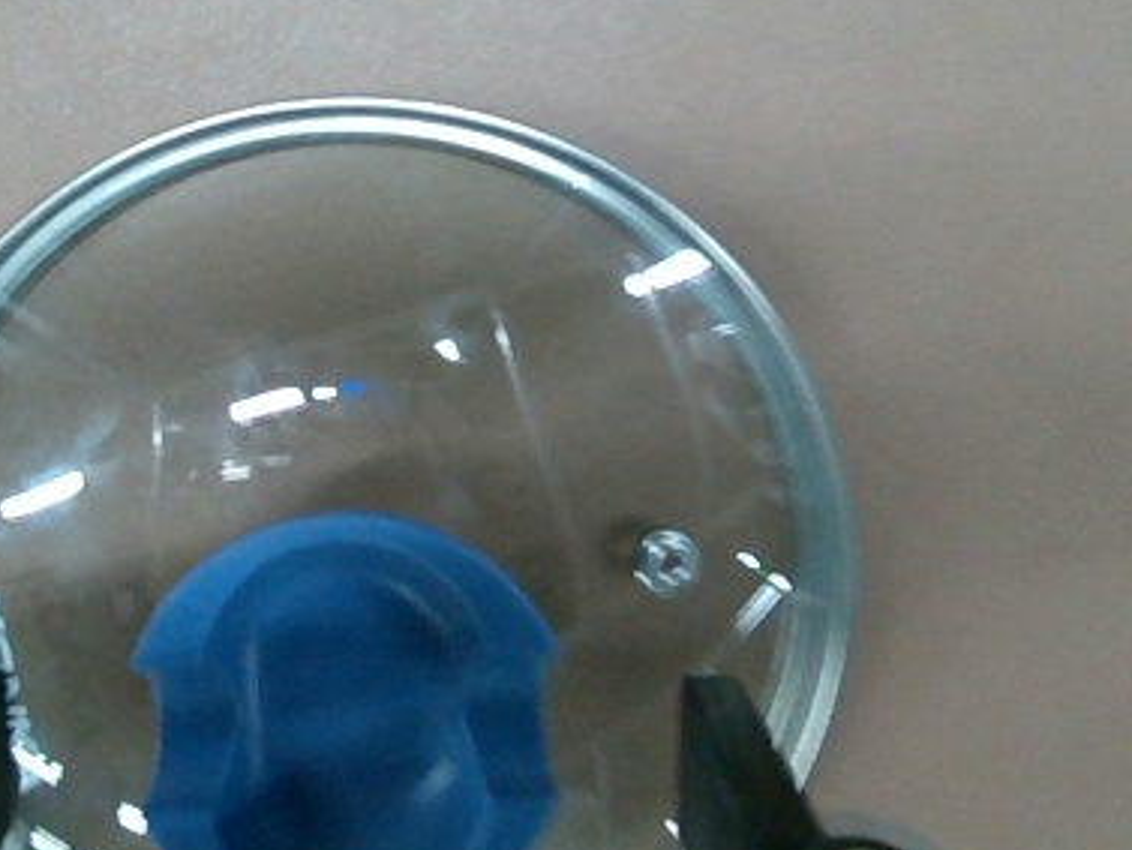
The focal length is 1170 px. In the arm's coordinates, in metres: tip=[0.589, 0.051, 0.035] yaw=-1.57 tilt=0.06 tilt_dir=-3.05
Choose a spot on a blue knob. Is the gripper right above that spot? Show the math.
Blue knob: pixel (349, 725)
Going straight down, the gripper lands at: (350, 699)
Error right in the picture ≈ 0.000 m
Error up in the picture ≈ -0.002 m
Picture right, in the arm's axes = (cos(yaw), sin(yaw)) = (cos(-1.57), sin(-1.57)) = (0.001, -1.000)
Picture up, in the arm's axes = (-sin(yaw), cos(yaw)) = (1.000, 0.001)
Move = error right * picture right + error up * picture up = 0.000 * (0.001, -1.000) + (-0.002) * (1.000, 0.001) = (-0.002, 0.000) m
Goal = tip + move = (0.589, 0.051) + (-0.002, 0.000) = (0.587, 0.051) m
Length of the move = sqrt((-0.002)^2 + 0.000^2) = 0.002 m
Lined up (within 0.02 m)? 0.002 < 0.02, so yes
